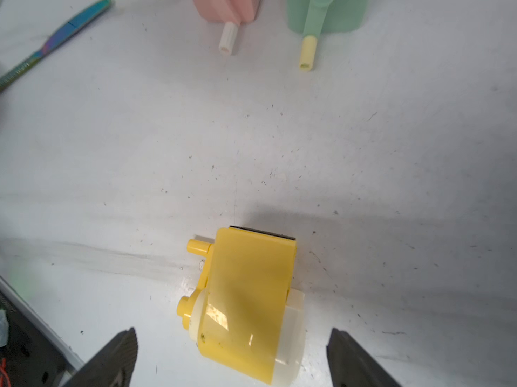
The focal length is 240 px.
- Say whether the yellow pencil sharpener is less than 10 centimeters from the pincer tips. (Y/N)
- Y
